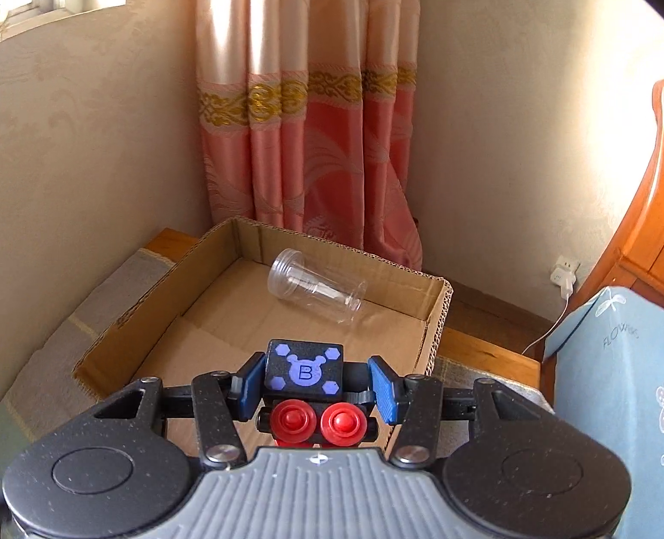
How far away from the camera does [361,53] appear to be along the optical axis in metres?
0.44

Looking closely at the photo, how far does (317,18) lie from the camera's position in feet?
1.29

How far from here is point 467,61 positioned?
0.65 m

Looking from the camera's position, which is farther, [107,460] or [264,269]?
[264,269]

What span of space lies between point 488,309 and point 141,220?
112.6 cm

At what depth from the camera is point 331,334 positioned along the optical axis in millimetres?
321

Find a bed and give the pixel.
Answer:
(609, 379)

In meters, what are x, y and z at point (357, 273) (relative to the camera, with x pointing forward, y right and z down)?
(0.333, 0.027, 0.004)

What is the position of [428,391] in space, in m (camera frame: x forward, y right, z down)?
(0.083, 0.028, 0.034)

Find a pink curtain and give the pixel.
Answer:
(312,143)

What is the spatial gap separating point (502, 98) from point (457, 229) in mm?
444

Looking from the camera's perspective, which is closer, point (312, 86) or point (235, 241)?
point (235, 241)

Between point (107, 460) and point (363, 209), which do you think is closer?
point (107, 460)

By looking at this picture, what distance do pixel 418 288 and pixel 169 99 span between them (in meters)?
0.42

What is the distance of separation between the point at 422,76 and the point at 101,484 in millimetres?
930

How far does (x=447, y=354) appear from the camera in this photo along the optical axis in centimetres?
32.2

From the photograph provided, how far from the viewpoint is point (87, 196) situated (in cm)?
31.2

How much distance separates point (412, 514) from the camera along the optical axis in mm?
39

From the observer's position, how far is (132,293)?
347 millimetres
